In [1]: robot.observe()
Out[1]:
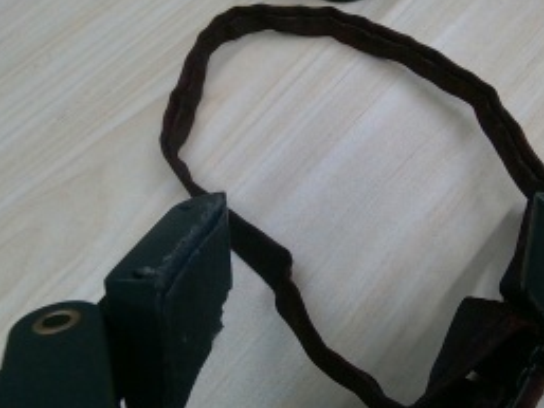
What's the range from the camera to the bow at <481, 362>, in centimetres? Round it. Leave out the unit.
10
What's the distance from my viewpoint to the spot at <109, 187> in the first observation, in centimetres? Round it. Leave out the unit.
18
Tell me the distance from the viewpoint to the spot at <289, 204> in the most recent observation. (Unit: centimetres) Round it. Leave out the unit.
16
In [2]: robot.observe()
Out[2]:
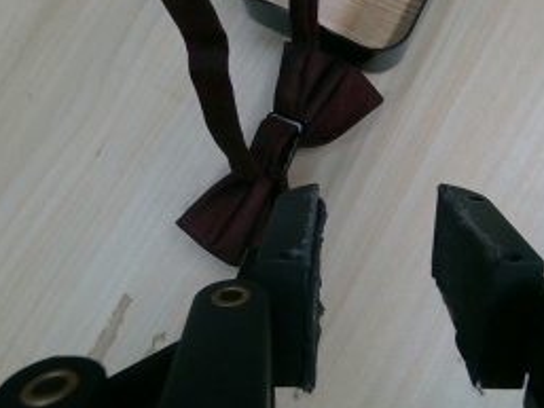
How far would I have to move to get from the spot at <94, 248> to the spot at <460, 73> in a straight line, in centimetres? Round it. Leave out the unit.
22
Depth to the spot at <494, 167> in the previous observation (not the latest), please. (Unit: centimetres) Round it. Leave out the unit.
15
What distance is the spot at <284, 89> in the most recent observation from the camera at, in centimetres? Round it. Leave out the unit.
24
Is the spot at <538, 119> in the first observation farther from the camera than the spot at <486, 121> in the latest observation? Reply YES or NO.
NO
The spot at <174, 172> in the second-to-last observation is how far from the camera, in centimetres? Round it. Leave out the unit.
17
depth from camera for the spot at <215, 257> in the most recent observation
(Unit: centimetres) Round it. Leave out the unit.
25
